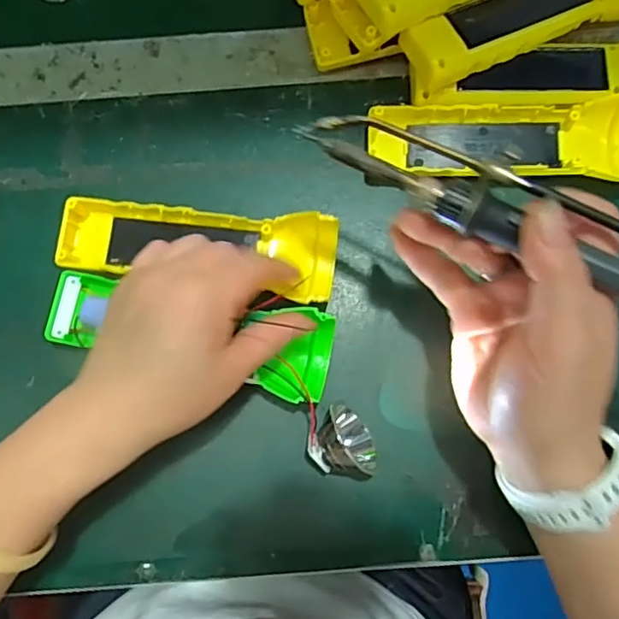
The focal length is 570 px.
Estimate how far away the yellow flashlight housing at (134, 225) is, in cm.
34.0
